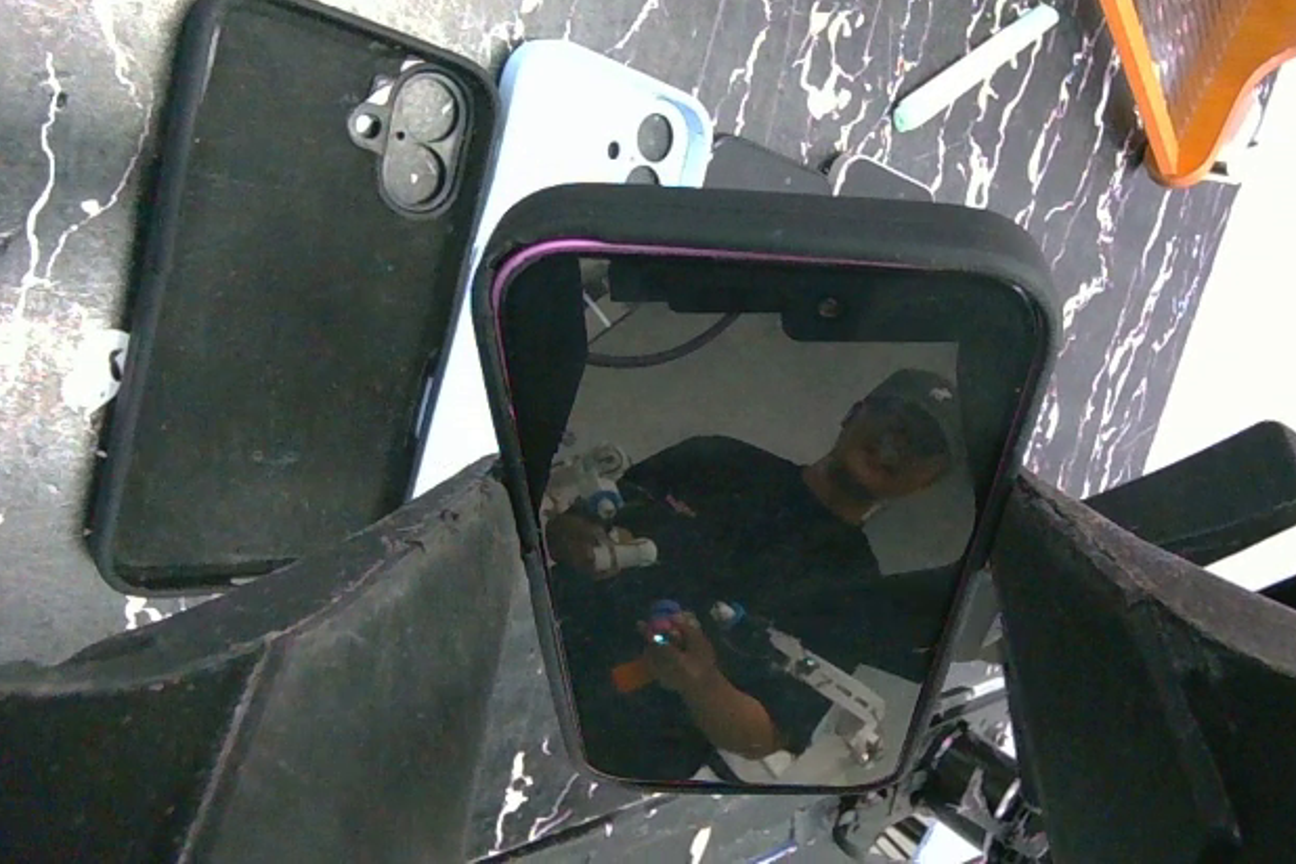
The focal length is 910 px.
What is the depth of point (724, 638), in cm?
15.8
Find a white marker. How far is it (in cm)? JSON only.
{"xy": [919, 108], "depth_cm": 39.4}
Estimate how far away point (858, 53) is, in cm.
36.5
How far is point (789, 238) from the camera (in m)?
0.11
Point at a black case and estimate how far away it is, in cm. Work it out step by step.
Position in the image: (300, 286)
Endpoints: (137, 276), (446, 336)
Span in pixels = √((446 − 137)² + (336 − 276)²) = 315 px
Real span ≈ 7.7 cm
Distance = focal length × real span / span in pixels = 910 × 7.7 / 315 = 22.2 cm
